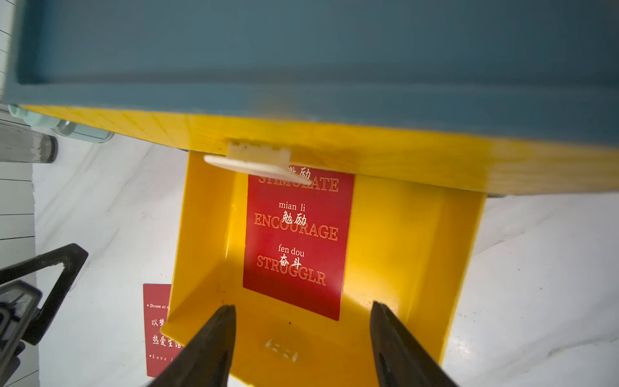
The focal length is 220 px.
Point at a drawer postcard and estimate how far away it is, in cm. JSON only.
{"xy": [296, 242], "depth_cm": 19.3}
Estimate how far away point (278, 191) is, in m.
0.20
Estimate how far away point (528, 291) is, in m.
0.20
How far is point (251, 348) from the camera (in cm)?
16.4
